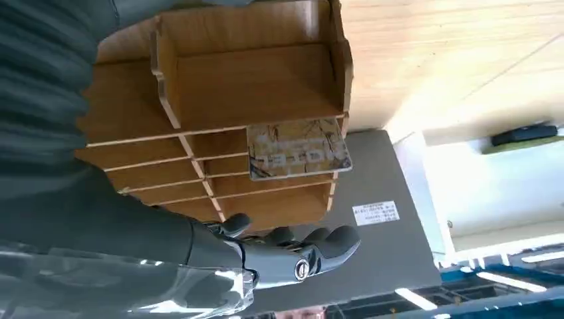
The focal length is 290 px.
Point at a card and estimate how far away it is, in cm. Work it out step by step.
Pixel: (296, 149)
Edges: (249, 153), (345, 143)
Size in pixels = sqrt((345 - 249)**2 + (153 - 143)**2) = 97 px
Actual size ~ 5.2 cm
Depth = focal length * actual size / size in pixels = 290 * 5.2 / 97 = 15.5 cm
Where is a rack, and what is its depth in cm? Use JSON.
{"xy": [220, 100], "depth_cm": 16.5}
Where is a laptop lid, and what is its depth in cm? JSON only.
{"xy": [393, 246], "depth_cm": 39.1}
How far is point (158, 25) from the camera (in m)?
0.142
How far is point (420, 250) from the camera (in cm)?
39.0
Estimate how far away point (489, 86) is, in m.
0.376
